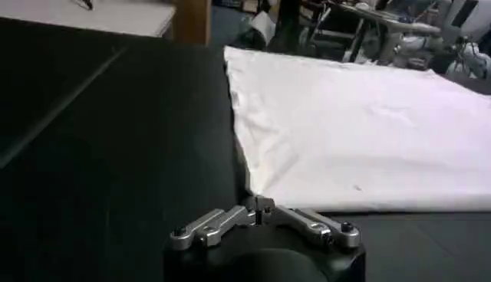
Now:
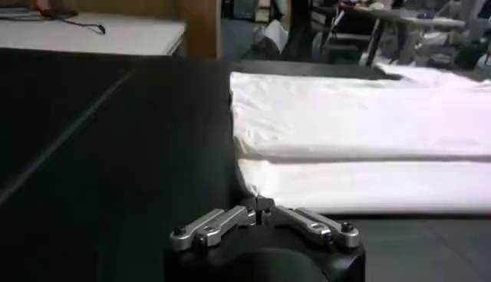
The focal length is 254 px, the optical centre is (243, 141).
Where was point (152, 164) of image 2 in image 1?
[148, 136]
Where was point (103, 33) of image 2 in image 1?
[90, 8]
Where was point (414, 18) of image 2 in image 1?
[395, 21]
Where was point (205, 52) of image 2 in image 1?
[194, 37]
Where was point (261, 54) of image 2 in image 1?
[248, 45]
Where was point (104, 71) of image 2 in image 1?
[95, 47]
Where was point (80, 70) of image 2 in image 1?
[69, 44]
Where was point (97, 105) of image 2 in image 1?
[90, 79]
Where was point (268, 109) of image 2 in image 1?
[258, 93]
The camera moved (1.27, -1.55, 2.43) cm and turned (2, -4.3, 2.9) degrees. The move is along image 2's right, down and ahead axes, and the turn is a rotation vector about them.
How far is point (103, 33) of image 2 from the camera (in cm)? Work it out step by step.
In image 1: (90, 8)
Lens distortion: small
With the camera's turn undone = (90, 8) rotated by (-2, 4.3, -2.9) degrees = (111, 31)
Shift in x = 111 - 103 = 8 px, too small to triangulate
Estimated depth ≈ 78.2 cm
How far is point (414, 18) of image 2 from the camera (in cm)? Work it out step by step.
In image 1: (395, 21)
Lens distortion: small
With the camera's turn undone = (395, 21) rotated by (-2, 4.3, -2.9) degrees = (413, 18)
Shift in x = 413 - 414 = -1 px, too small to triangulate
Estimated depth ≈ 149.9 cm
